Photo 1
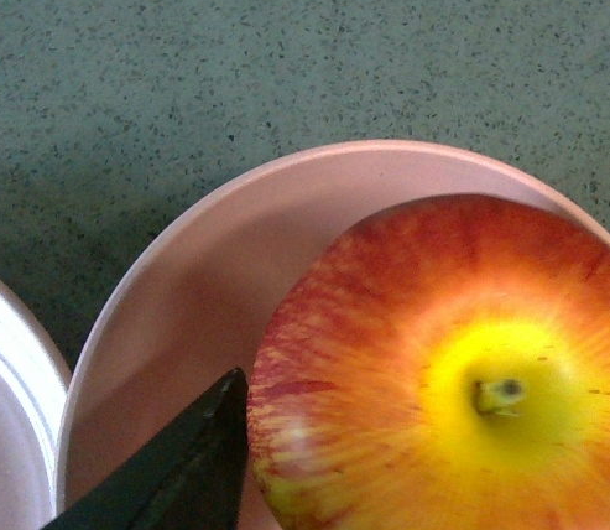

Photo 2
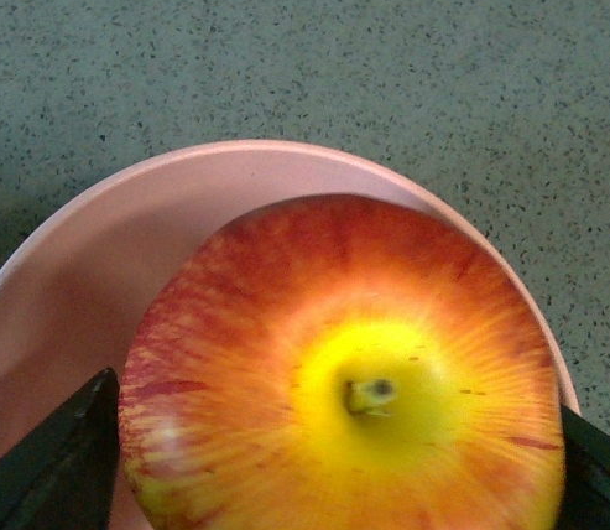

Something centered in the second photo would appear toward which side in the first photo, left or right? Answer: right
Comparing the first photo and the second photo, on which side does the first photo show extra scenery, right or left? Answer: left
